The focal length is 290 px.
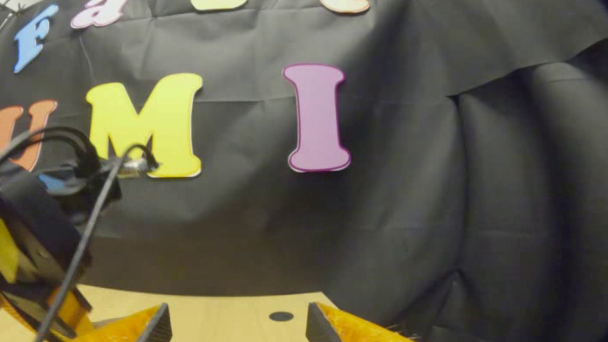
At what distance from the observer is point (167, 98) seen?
0.660m

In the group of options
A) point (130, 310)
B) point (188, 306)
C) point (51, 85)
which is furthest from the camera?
point (51, 85)

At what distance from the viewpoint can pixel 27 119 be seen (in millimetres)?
579

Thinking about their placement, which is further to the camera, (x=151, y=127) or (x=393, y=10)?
(x=393, y=10)

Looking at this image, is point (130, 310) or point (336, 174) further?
point (336, 174)

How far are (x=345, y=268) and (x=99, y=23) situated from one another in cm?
121.5

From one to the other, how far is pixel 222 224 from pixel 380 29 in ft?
2.499

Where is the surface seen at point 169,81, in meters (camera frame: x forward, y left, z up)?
(0.669, 0.354, 0.286)

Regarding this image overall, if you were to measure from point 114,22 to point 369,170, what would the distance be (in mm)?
990

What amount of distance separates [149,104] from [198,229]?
40.4cm

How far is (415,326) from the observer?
0.659 metres

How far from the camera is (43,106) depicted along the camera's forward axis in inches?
23.60

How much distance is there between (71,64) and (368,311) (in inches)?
50.40

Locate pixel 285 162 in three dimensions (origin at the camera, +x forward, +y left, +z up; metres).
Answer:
(0.663, 0.043, 0.022)

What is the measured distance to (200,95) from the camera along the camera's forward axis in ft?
2.207

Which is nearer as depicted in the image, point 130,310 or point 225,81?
point 130,310

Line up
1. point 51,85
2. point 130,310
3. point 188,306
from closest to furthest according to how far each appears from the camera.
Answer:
point 130,310 < point 188,306 < point 51,85

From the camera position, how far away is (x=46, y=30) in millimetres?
623

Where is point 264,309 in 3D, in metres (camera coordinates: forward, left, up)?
(0.568, 0.076, -0.359)

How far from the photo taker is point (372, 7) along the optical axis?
2.386 feet

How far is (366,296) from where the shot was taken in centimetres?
67.3

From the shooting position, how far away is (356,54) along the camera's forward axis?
0.701m

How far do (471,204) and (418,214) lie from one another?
156 millimetres
